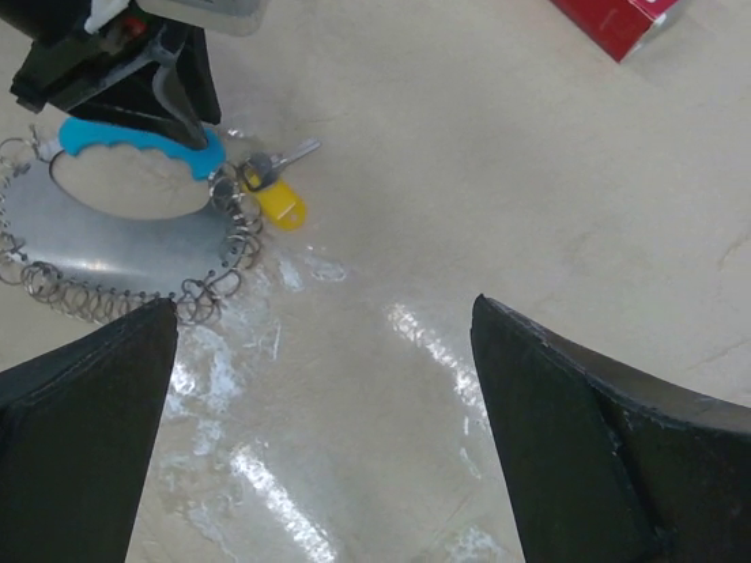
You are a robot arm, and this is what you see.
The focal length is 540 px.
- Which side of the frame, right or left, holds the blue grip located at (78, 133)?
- left
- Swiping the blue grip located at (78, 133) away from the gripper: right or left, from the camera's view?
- left
